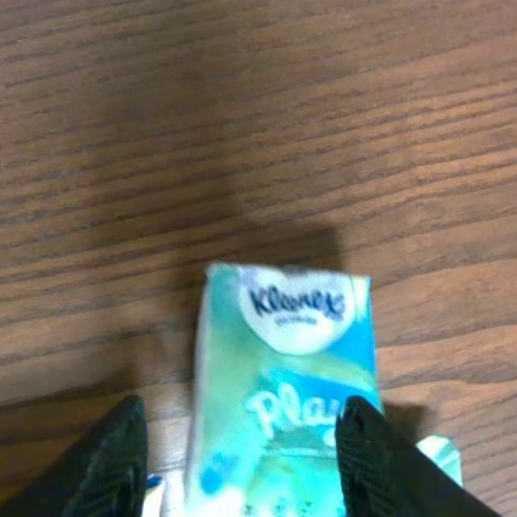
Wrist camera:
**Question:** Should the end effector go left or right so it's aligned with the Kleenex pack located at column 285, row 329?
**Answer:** Right, no doubt.

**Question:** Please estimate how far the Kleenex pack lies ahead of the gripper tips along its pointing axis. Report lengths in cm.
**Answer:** I'd say 3.4 cm.

